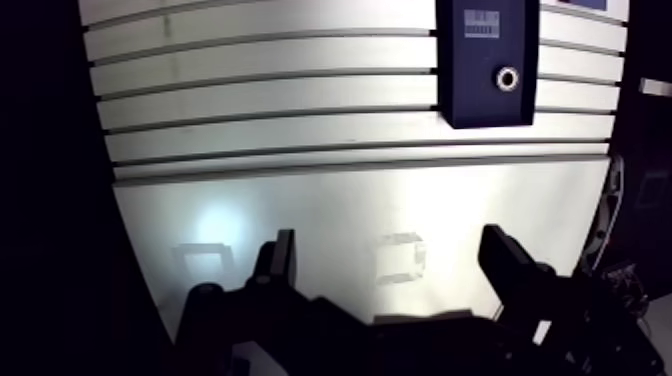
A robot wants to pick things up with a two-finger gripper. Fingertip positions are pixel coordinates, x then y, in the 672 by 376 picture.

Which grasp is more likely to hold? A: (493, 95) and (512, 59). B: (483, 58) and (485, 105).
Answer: A

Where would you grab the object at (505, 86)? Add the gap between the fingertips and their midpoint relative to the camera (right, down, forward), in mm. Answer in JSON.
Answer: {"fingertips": [[498, 98], [512, 58]], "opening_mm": 59, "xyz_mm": [247, -152, 458]}

